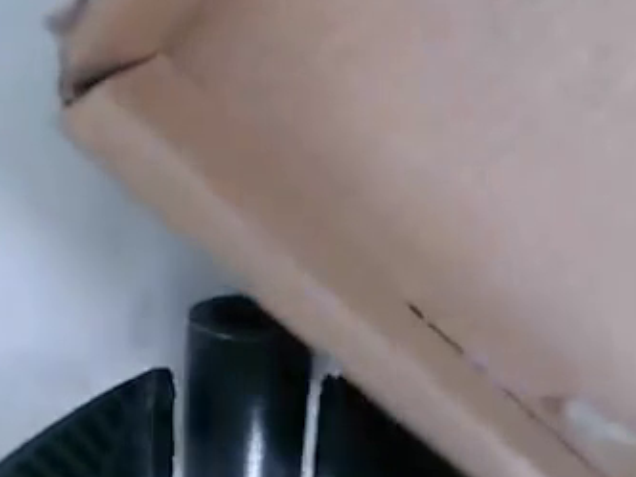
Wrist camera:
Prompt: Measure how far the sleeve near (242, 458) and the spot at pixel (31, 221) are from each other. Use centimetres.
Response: 5.4 cm

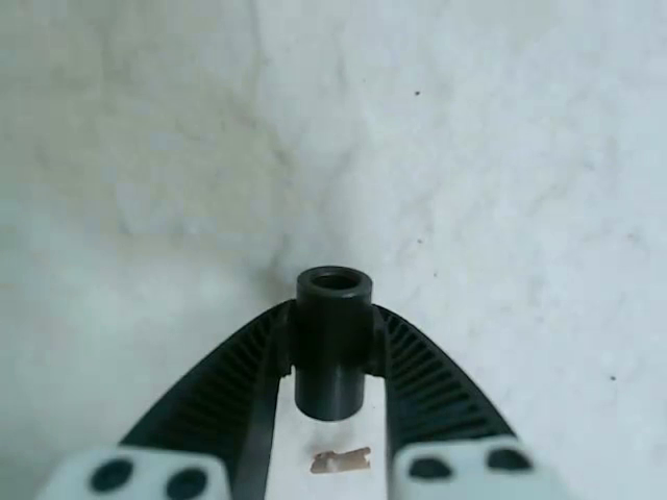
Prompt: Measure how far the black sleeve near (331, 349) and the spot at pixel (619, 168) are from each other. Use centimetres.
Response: 9.5 cm

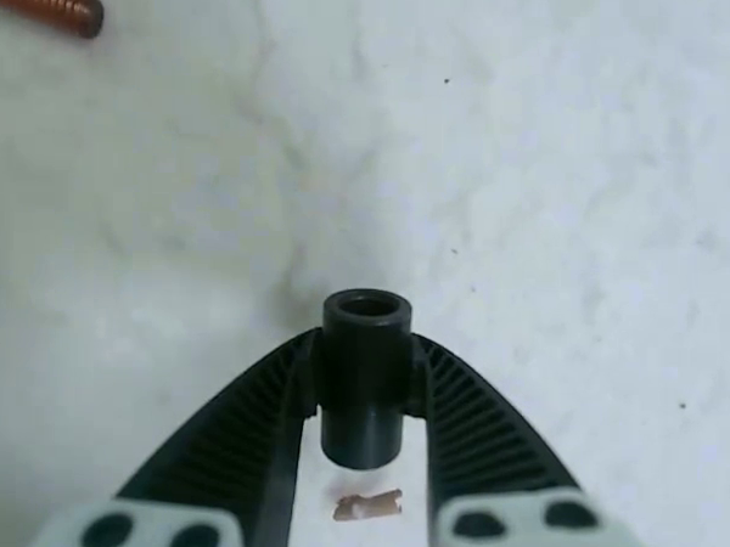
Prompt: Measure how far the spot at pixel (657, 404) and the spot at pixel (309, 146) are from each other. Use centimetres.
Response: 11.5 cm

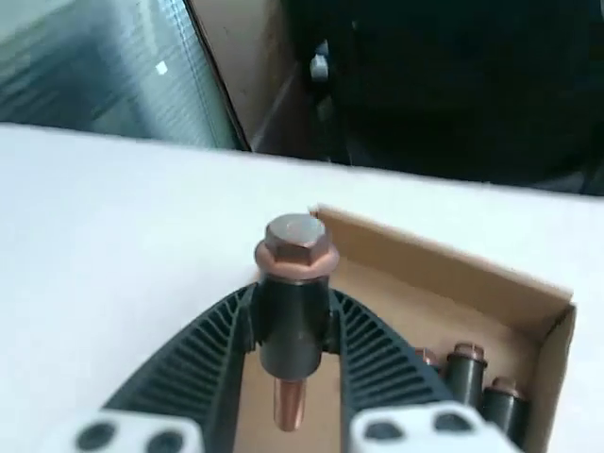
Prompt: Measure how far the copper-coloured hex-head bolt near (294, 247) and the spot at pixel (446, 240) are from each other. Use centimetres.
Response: 22.9 cm

